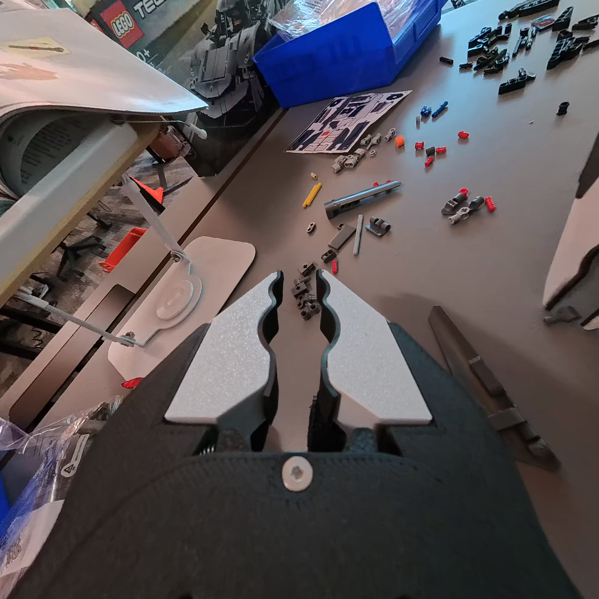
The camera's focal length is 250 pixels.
estimated depth of the surface at (144, 355) (mm):
319
estimated depth of the surface at (186, 279) (mm):
363
far object the surface at (255, 38) vs the surface at (426, 162):
surface at (255, 38)
the surface at (115, 76) depth estimate (mm):
258
